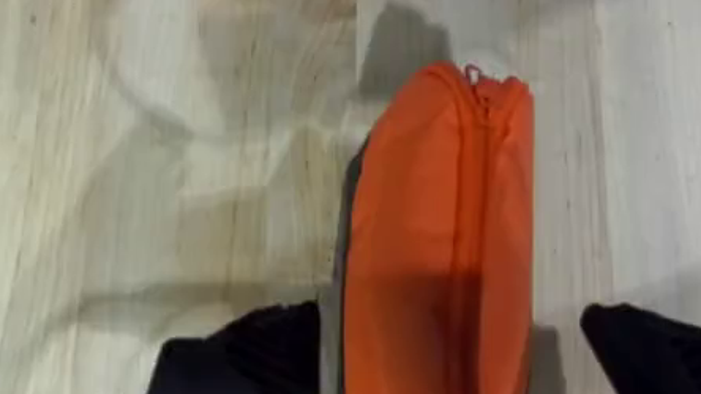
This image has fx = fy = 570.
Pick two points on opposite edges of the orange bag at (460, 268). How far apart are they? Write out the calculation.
True size: about 7.6 cm
Edges: (347, 266), (531, 270)
Size in the image = sqrt((531 - 347)^2 + (270 - 266)^2) = 184 px
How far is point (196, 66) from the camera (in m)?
0.31
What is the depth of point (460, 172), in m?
0.22
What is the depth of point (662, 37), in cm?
32.8
